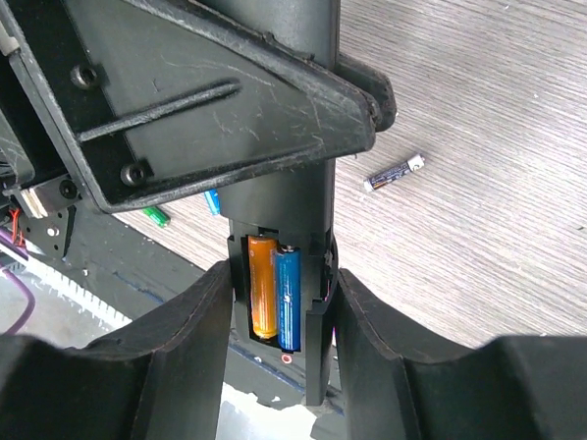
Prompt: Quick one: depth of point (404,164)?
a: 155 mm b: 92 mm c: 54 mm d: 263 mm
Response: d

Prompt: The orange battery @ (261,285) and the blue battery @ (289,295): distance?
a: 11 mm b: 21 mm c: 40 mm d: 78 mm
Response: a

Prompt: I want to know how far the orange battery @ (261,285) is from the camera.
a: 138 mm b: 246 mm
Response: a

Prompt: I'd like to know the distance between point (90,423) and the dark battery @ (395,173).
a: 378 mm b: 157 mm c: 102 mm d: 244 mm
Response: d

